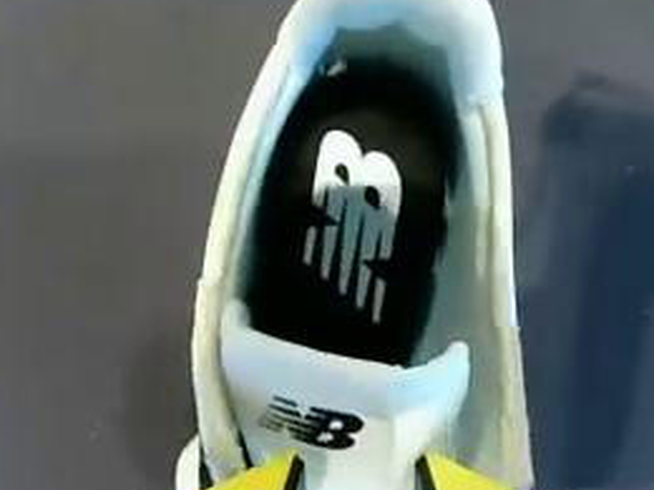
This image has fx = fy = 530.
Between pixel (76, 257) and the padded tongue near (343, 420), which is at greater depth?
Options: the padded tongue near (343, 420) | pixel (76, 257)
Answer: pixel (76, 257)
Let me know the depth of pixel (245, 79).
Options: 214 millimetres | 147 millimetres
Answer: 214 millimetres
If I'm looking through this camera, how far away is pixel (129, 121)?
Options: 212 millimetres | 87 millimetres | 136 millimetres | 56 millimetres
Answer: 212 millimetres
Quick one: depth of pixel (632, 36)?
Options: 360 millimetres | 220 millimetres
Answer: 220 millimetres
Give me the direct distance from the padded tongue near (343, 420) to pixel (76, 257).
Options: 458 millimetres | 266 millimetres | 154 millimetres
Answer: 154 millimetres
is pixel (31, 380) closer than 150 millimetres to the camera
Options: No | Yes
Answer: No
